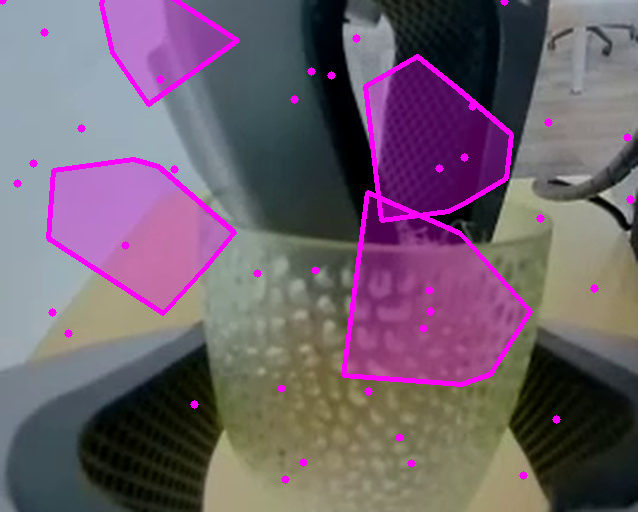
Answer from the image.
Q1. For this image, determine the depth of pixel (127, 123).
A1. 46.9 centimeters

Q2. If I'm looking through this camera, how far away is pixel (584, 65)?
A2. 166.6 centimeters

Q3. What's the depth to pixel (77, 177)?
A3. 42.1 centimeters

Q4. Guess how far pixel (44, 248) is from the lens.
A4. 39.6 centimeters

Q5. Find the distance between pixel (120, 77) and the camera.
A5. 43.8 centimeters

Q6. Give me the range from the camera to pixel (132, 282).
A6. 43.4 centimeters

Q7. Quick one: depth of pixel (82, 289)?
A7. 45.4 centimeters

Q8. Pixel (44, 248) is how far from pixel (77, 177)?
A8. 9.9 centimeters

